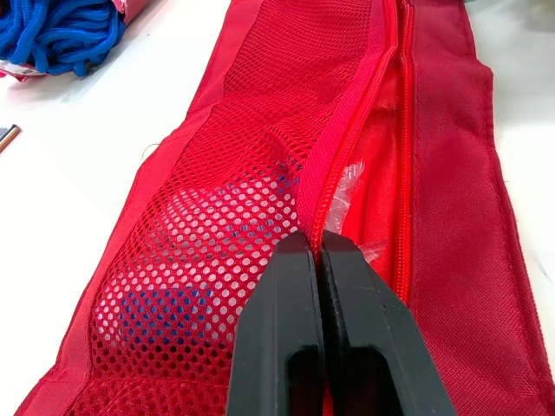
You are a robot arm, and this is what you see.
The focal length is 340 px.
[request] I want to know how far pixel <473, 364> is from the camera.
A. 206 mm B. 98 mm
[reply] B
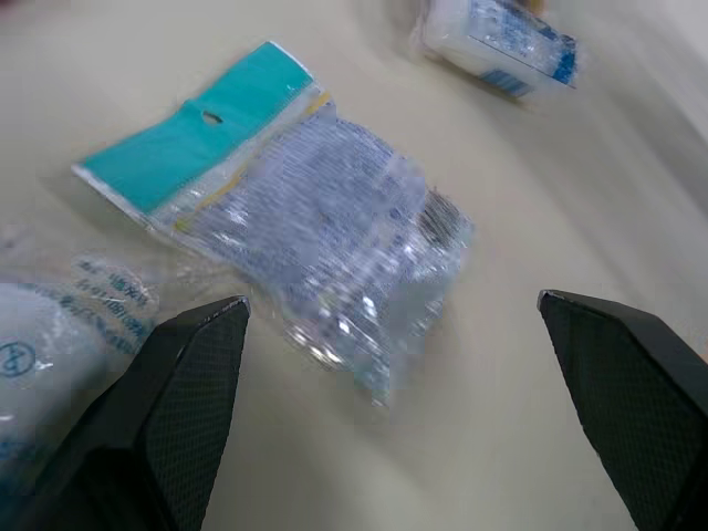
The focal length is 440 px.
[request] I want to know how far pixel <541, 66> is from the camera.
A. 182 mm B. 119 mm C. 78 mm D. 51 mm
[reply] A
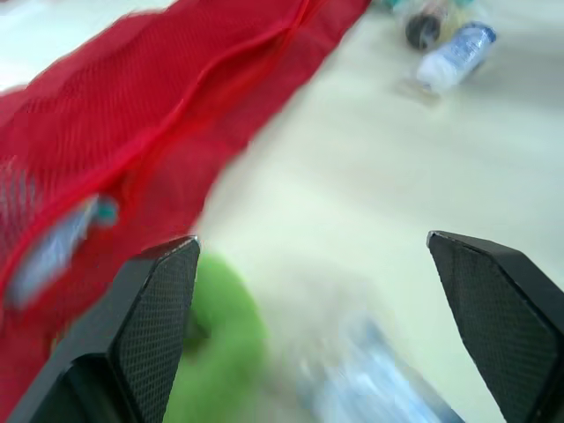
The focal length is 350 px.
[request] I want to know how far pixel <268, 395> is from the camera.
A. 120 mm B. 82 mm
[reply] A
